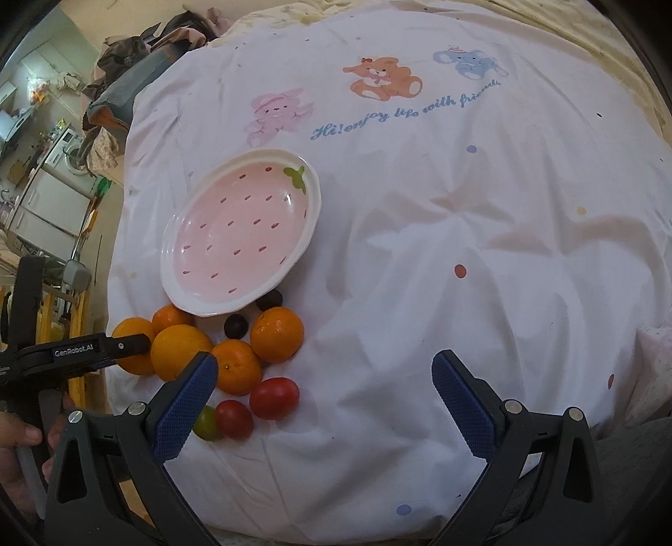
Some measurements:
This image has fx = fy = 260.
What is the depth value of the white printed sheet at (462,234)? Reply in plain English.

Close to 187 mm.

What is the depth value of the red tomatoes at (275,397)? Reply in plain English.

Close to 162 mm.

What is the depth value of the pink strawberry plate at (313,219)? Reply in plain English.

Close to 213 mm.

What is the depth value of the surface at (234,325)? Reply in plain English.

Close to 219 mm.

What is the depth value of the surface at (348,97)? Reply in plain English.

Close to 286 mm.

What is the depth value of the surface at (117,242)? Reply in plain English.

Close to 311 mm.

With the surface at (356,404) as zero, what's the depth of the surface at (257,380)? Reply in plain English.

It's 29 mm farther away.

